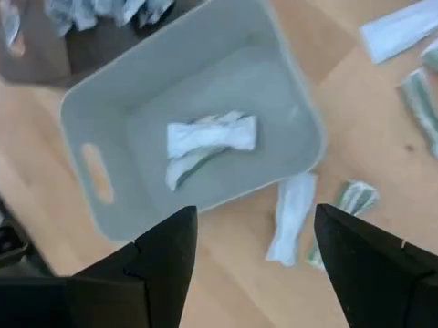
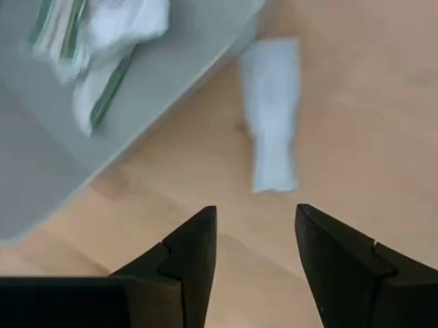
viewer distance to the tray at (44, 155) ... 20.4 cm
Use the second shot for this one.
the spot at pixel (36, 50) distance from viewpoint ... 18.0 cm
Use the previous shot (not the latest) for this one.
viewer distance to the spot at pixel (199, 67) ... 29.1 cm
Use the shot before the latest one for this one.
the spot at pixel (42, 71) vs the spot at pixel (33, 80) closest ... the spot at pixel (33, 80)
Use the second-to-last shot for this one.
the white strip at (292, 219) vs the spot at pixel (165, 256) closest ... the spot at pixel (165, 256)
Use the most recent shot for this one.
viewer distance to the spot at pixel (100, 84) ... 18.9 cm
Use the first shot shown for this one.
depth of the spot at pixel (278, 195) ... 27.7 cm
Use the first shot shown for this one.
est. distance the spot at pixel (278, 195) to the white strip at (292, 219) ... 2.5 cm
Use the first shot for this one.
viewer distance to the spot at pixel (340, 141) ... 25.7 cm
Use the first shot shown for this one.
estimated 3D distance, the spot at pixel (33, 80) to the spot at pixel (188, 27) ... 16.5 cm
